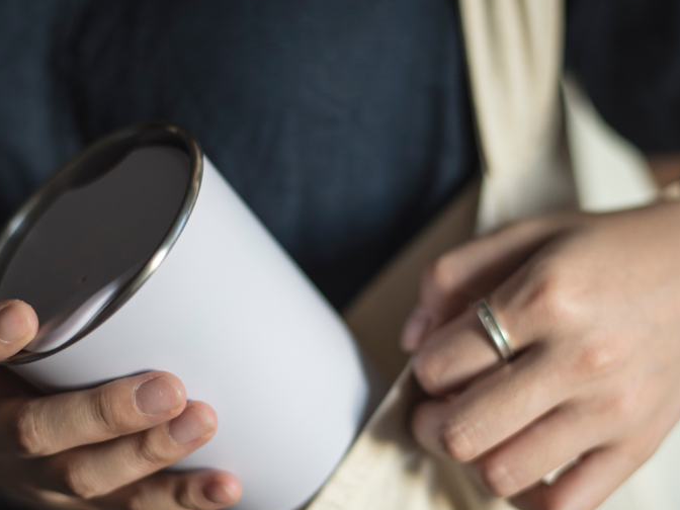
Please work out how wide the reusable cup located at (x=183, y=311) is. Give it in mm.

71

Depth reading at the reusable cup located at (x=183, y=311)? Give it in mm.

178

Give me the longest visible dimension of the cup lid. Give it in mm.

79

